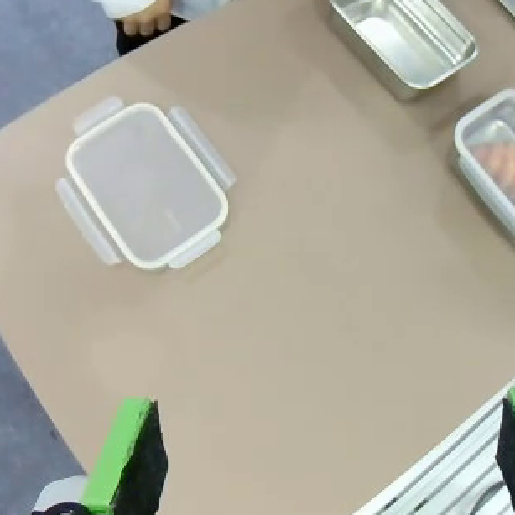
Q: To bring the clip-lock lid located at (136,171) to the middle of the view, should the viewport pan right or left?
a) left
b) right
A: a
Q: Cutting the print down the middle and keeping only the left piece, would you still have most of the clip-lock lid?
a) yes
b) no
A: a
